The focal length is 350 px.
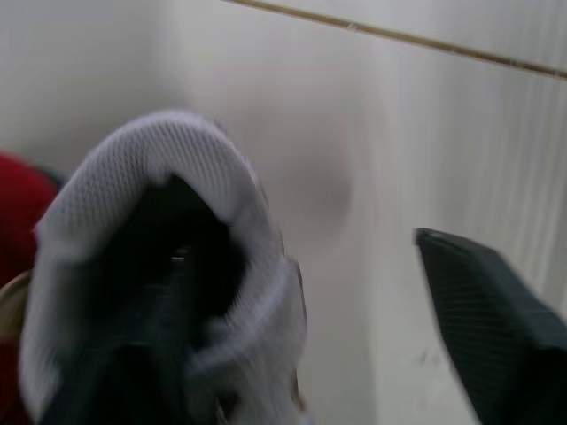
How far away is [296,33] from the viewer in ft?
0.384

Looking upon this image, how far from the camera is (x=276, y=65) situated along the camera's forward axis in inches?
4.58

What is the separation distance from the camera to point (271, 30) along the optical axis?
0.116m

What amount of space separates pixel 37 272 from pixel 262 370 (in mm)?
52

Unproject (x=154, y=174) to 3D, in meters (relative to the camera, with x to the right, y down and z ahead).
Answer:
(-0.030, -0.009, 0.080)

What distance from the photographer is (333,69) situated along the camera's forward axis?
0.120 meters

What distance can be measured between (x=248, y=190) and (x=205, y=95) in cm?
4.6

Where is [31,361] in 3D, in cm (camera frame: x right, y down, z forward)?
(-5.1, 2.9, 7.0)

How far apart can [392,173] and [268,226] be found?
6.1 centimetres

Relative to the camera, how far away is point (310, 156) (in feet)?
0.388

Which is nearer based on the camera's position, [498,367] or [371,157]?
[498,367]

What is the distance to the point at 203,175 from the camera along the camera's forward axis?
79 mm

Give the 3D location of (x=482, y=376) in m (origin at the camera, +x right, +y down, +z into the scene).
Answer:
(0.038, 0.031, 0.067)

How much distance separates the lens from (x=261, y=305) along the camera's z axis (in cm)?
7.6

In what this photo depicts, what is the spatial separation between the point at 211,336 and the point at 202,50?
88mm

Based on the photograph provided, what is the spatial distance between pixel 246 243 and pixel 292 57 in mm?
70

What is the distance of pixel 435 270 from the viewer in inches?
3.40

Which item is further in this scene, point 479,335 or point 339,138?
point 339,138

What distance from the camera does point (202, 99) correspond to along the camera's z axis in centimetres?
11.0

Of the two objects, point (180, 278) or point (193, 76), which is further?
point (193, 76)

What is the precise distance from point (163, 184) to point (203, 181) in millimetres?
11
